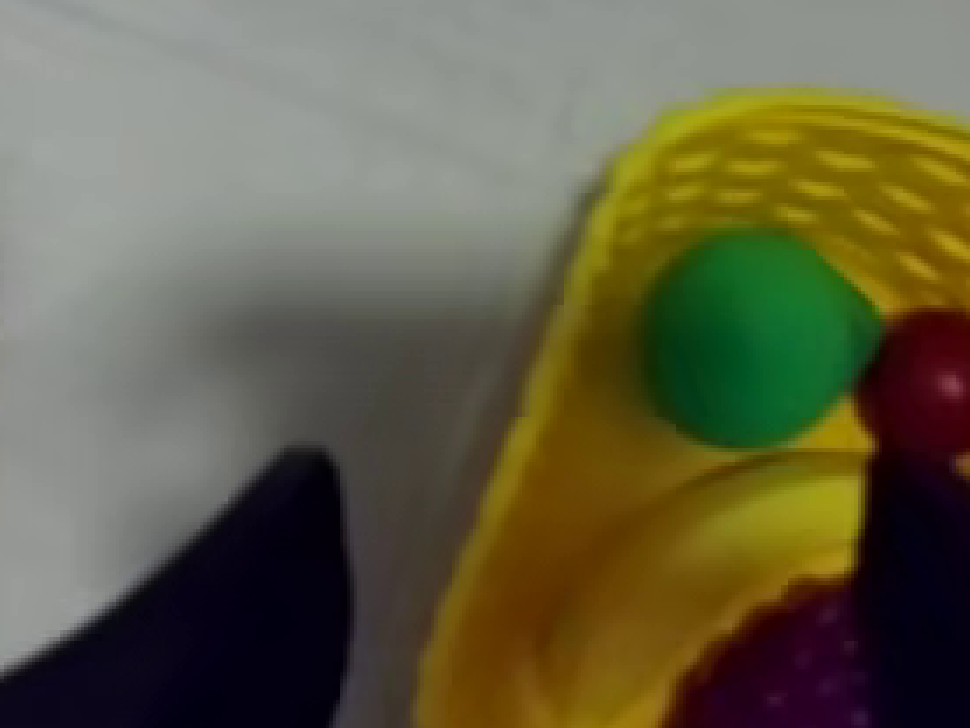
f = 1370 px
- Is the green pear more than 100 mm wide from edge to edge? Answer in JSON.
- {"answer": false}
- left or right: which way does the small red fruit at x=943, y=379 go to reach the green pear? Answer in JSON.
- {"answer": "left"}
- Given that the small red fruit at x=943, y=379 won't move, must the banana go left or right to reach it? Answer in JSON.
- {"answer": "right"}
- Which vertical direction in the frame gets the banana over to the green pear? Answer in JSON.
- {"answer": "up"}
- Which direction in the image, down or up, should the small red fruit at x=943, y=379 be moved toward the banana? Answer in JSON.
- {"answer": "down"}
